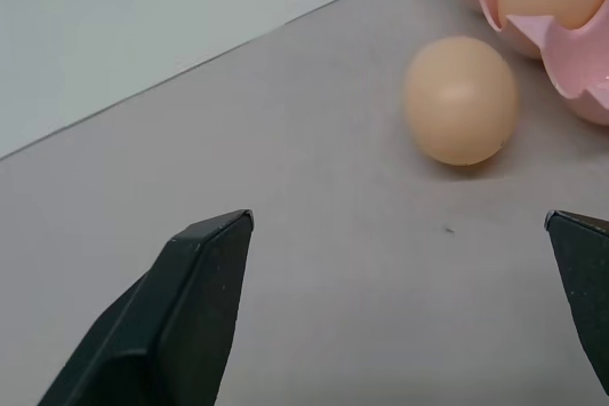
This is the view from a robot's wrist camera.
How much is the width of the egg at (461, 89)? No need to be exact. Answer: 36 mm
